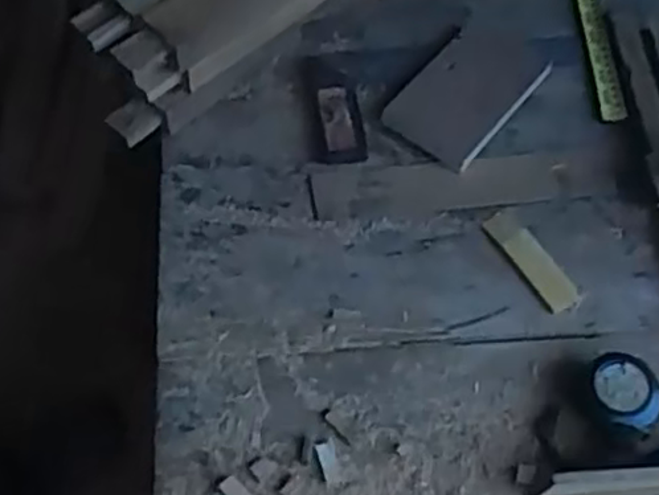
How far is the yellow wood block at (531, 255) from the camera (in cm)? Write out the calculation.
Edge pixels: (493, 214), (570, 308)
Real span ~ 10.5 cm
Span in the image = sqrt((570 - 493)**2 + (308 - 214)**2) = 122 px
Focal length ~ 840 px
Distance = focal length * real span / span in the image = 840 * 10.5 / 122 = 72.3 cm
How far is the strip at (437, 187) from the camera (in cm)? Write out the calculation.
Edge pixels: (309, 192), (565, 178)
Real span ~ 22.9 cm
Span in the image = sqrt((565 - 309)**2 + (192 - 178)**2) = 256 px
Distance = focal length * real span / span in the image = 840 * 22.9 / 256 = 75.1 cm
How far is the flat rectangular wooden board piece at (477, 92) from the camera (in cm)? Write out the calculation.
Edge pixels: (520, 37), (420, 150)
Real span ~ 14.2 cm
Span in the image = sqrt((520 - 420)**2 + (150 - 37)**2) = 151 px
Distance = focal length * real span / span in the image = 840 * 14.2 / 151 = 79.0 cm
